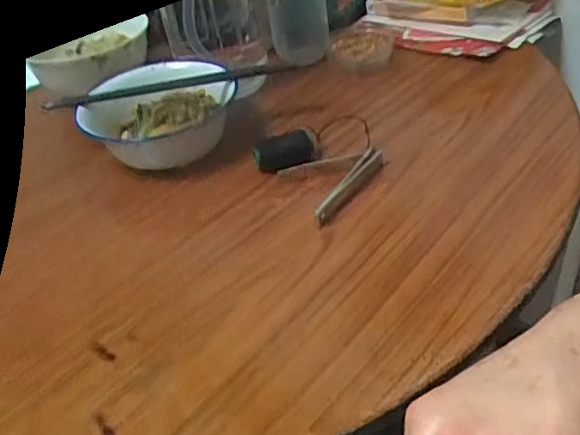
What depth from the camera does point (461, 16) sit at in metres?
0.710

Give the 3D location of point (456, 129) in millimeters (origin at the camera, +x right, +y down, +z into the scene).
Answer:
(157, -83, 534)

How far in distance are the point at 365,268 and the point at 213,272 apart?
0.115 meters

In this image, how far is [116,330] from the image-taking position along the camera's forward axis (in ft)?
1.288

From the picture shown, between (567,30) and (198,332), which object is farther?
(567,30)

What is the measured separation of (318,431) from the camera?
0.316m

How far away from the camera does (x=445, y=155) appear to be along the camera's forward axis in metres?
0.497

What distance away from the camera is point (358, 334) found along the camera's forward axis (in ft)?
1.202

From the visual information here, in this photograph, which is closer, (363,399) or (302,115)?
(363,399)

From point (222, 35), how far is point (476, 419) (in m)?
0.480

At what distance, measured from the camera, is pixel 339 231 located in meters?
0.451

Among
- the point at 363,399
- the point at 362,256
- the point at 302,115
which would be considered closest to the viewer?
the point at 363,399

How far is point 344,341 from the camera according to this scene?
1.193ft

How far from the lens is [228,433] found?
0.321 metres

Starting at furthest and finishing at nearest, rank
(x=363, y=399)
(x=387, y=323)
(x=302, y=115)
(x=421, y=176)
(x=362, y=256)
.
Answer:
(x=302, y=115) > (x=421, y=176) > (x=362, y=256) > (x=387, y=323) > (x=363, y=399)

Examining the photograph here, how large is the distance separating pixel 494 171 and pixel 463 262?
116mm

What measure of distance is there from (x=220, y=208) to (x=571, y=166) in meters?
0.292

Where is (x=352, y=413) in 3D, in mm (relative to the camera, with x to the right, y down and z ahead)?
(36, 111, 321)

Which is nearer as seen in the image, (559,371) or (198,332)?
(559,371)

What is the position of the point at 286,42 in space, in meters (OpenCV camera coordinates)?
(-0.004, -0.210, 0.678)

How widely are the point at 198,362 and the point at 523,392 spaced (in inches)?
7.85

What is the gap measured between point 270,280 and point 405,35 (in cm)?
45.1

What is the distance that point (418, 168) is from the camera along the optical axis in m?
0.492
